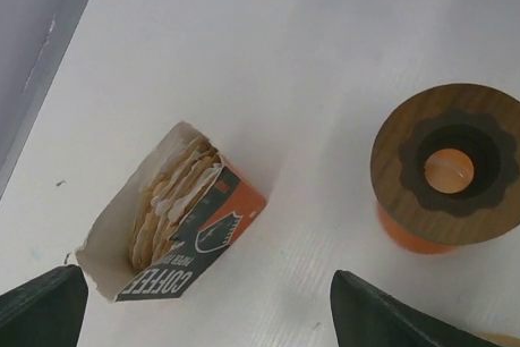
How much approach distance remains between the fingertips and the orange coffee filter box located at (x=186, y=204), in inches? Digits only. 5.7
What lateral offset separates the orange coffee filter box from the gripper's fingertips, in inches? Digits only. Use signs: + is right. -0.9
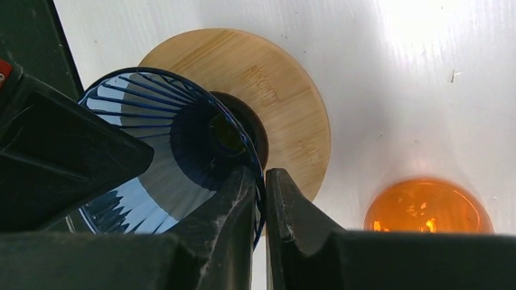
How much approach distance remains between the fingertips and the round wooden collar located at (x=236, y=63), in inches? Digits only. 2.2
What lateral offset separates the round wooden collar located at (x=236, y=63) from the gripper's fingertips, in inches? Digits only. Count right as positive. -0.5
